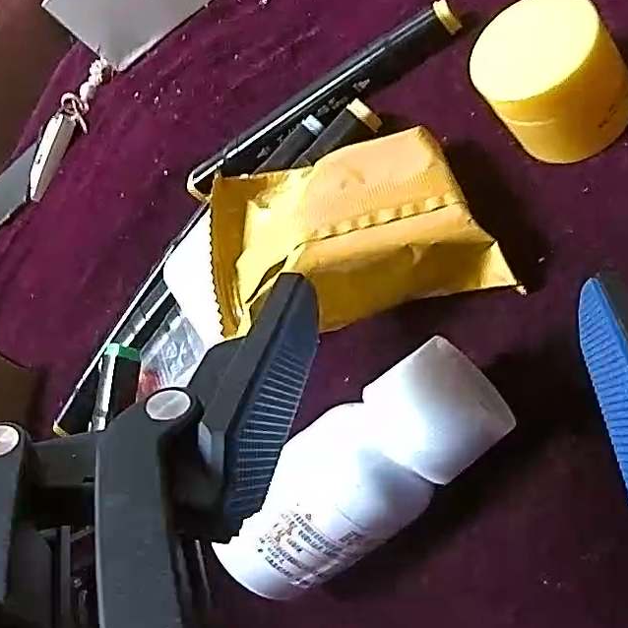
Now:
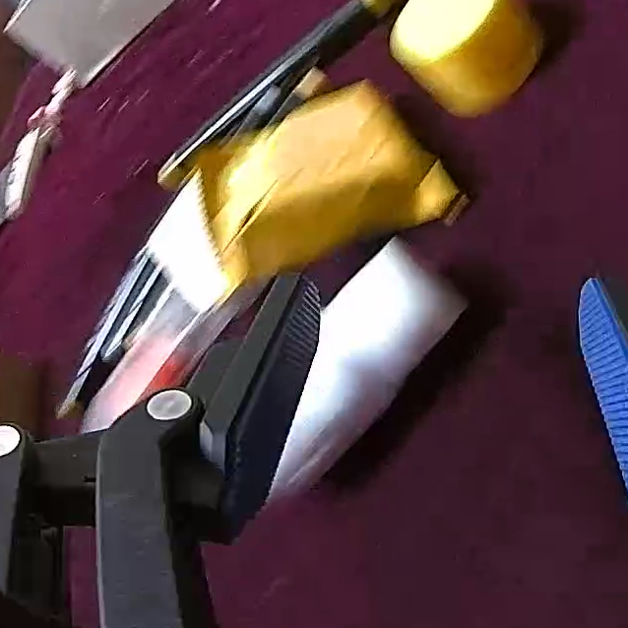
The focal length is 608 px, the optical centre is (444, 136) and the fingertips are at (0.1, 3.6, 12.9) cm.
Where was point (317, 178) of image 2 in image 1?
[358, 233]
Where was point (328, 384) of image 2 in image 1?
[357, 471]
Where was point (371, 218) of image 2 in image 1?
[423, 286]
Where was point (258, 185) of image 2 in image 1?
[287, 234]
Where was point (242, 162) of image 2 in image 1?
[272, 201]
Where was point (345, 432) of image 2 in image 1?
[376, 530]
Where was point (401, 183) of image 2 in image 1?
[461, 248]
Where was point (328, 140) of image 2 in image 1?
[373, 189]
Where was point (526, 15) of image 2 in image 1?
out of view
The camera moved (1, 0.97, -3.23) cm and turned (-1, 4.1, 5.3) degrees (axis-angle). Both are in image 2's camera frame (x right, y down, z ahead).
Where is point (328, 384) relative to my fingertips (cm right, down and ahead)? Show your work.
Match in image 1: (357, 471)
Lens distortion: too large to triangulate
Estimated depth ≈ 15.1 cm
Right of the camera ≈ -3.1 cm
Down from the camera ≈ 6.6 cm
Offset = (right, down, depth) - fingertips = (-3.1, 6.6, 15.1) - (0.1, 3.6, 12.9) = (-3.2, 3.0, 2.2) cm
If I closed now, would that point be between the fingertips? no
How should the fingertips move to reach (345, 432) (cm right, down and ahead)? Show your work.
Match in image 1: (376, 530)
Lens distortion: too large to triangulate
Estimated depth ≈ 15.0 cm
Right of the camera ≈ -2.7 cm
Down from the camera ≈ 8.1 cm
Offset = (right, down, depth) - fingertips = (-2.7, 8.1, 15.0) - (0.1, 3.6, 12.9) = (-2.8, 4.5, 2.1) cm
If I closed now, would that point be between the fingertips? no
